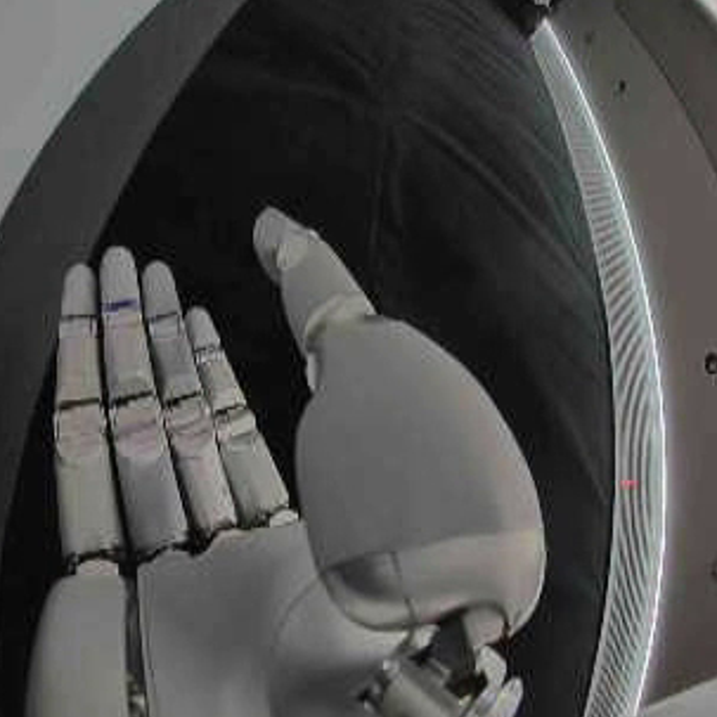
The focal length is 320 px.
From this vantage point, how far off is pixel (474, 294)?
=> 36.3 in
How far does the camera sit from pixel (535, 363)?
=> 41.1 in
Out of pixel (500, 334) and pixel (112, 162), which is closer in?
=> pixel (112, 162)
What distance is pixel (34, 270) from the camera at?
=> 4.7 in
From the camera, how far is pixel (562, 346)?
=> 46.4 in
